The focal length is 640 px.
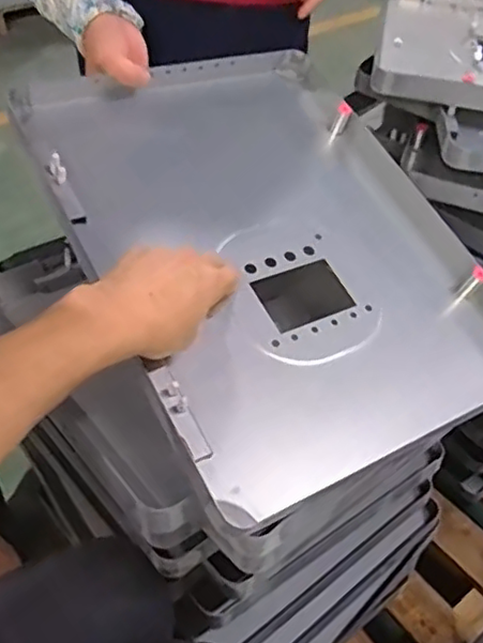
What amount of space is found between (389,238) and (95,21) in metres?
0.373

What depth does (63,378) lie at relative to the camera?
38.0 cm

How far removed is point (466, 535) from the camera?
1.052 m

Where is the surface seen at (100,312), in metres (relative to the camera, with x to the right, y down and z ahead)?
(-0.090, -0.005, 0.410)

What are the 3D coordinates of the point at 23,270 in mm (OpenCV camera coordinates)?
(-230, -54, 682)

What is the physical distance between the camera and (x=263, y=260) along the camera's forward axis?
1.972ft

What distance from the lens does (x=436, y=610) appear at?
96.2 cm

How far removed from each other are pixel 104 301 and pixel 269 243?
235mm

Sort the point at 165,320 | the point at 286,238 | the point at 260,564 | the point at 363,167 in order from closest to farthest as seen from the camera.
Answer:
1. the point at 165,320
2. the point at 260,564
3. the point at 286,238
4. the point at 363,167

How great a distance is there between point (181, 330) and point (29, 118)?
1.018 ft

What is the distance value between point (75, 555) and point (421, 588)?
637mm

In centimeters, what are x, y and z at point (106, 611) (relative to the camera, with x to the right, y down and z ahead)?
(-10.2, 22.0, 49.1)

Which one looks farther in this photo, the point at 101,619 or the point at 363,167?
the point at 363,167

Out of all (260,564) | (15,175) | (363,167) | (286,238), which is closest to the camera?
(260,564)

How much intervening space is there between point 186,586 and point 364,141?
508 mm

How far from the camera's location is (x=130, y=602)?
50.3 centimetres

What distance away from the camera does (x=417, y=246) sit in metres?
0.669

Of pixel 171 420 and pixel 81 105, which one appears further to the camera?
pixel 81 105

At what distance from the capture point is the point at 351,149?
721 mm

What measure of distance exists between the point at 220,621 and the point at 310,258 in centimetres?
35.9

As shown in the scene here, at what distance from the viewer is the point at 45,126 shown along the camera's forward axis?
63.1 cm

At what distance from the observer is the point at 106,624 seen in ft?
1.588
